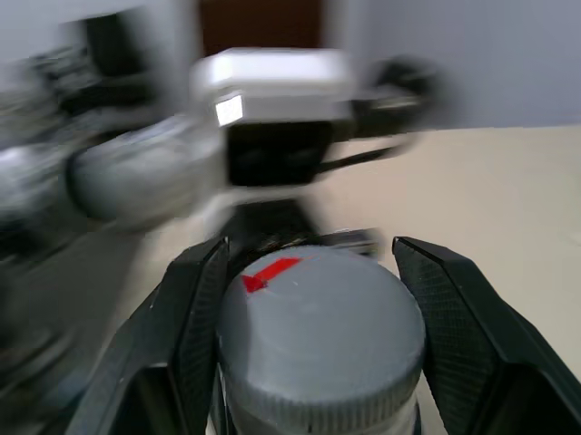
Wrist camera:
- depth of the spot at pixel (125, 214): 25.0 centimeters
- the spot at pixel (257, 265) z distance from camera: 9.1 centimeters
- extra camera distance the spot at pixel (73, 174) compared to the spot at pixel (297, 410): 18.0 centimeters
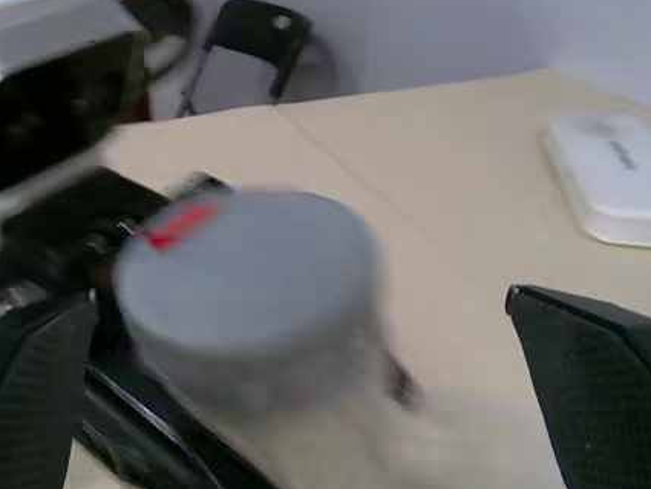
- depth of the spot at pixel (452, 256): 43.3 centimeters
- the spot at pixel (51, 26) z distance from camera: 11.4 centimeters
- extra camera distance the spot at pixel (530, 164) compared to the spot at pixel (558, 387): 47.6 centimeters
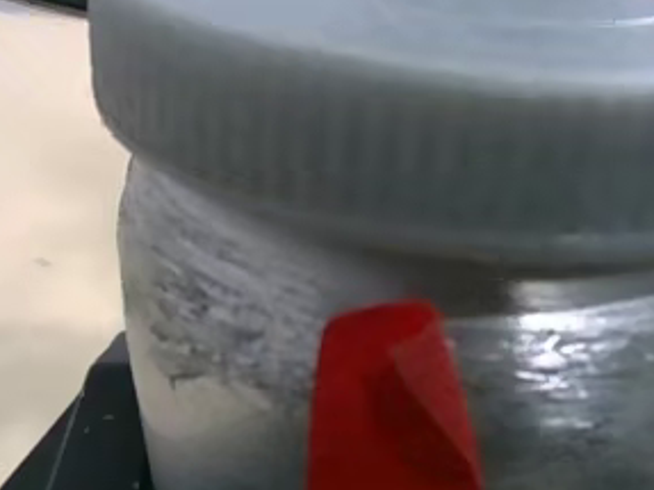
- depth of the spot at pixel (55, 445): 6.8 centimeters
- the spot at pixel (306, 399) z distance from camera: 5.5 centimeters
